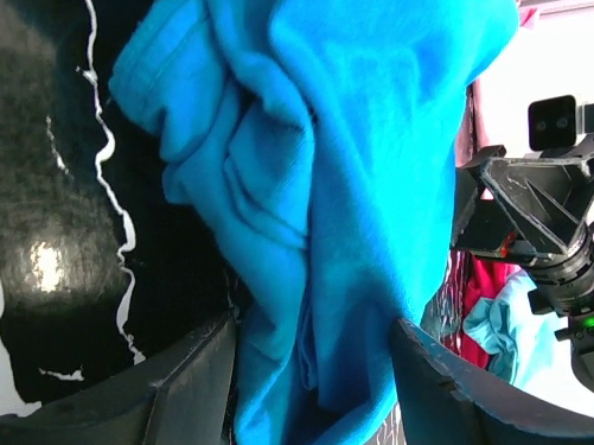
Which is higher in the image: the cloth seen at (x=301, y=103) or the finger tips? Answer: the cloth seen at (x=301, y=103)
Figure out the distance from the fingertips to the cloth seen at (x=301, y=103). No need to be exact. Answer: about 0.07 m
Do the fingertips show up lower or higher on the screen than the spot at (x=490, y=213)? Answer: lower
